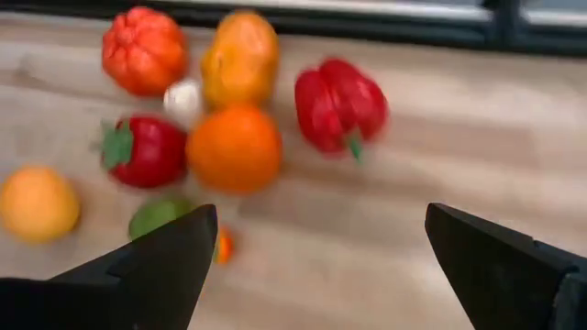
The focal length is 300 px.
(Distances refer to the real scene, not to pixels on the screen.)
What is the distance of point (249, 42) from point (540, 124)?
24.6 centimetres

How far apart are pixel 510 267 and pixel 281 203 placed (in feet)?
0.683

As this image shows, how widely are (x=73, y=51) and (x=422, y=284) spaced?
444mm

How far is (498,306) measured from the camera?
0.243 ft

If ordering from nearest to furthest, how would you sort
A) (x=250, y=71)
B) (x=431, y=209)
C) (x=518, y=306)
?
(x=518, y=306) → (x=431, y=209) → (x=250, y=71)

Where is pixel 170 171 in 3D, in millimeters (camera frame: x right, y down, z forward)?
(-110, 5, 252)

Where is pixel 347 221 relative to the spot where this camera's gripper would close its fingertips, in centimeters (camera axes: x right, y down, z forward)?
(3.0, 2.9, 14.4)

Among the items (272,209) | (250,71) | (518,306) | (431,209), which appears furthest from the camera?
(272,209)

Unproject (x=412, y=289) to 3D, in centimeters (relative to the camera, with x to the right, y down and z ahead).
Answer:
(9.0, 9.8, 23.5)

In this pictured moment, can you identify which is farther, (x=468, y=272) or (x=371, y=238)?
(x=371, y=238)

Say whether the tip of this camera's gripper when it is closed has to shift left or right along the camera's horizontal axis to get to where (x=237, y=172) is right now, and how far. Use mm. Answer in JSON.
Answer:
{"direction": "left", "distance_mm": 57}

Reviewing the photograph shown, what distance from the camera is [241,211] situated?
27.3 centimetres

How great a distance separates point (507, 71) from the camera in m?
0.249

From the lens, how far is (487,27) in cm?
24.3

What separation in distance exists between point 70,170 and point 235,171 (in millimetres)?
222

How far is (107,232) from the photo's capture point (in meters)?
0.295

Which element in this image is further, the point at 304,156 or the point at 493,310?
the point at 304,156

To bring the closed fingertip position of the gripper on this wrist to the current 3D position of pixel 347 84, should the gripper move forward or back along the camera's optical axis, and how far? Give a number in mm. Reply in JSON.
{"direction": "forward", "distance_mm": 101}

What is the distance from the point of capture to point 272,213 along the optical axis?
267 millimetres

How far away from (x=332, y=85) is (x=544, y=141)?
0.583 ft

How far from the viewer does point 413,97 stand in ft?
0.855

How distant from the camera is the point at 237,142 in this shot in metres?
0.219

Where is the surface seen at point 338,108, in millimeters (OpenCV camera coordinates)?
(28, -40, 207)

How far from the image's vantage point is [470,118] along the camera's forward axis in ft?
0.815

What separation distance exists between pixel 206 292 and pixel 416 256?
0.185 m

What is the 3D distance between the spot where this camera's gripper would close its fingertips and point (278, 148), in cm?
13.9
